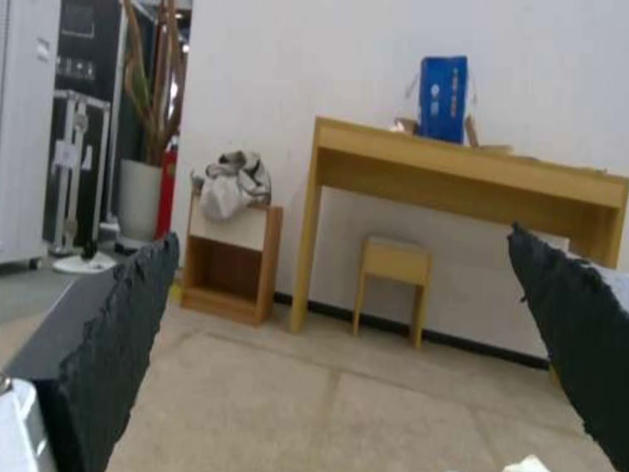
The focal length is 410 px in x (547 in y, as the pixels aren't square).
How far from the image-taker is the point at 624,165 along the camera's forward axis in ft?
6.782

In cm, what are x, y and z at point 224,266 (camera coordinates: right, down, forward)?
(-47.8, 11.9, 214.7)

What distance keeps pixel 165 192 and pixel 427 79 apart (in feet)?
5.532

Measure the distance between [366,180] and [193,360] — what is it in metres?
1.153

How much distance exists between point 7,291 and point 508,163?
218.4cm

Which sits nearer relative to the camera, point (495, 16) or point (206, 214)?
point (206, 214)

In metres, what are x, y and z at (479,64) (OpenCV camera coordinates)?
(0.880, -0.684, 2.176)

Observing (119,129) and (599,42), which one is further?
(119,129)

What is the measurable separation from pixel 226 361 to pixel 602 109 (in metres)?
2.066

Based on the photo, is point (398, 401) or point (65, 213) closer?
point (398, 401)

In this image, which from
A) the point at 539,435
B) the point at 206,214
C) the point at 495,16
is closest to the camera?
the point at 539,435

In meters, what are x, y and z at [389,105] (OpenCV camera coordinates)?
(0.415, -0.541, 2.260)

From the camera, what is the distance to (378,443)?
1.150 metres

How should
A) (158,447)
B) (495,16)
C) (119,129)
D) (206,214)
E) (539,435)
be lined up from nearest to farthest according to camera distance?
1. (158,447)
2. (539,435)
3. (206,214)
4. (495,16)
5. (119,129)

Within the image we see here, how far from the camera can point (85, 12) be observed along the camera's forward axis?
2816 millimetres

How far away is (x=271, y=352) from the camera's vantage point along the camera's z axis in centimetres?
163.2

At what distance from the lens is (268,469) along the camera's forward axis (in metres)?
0.950

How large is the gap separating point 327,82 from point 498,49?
2.996ft

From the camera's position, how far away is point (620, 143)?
2070 mm

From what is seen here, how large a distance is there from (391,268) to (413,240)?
0.979 feet

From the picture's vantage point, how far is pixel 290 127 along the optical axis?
2.360m

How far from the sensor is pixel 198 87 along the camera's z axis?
8.019 feet

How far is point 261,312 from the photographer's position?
6.384 feet
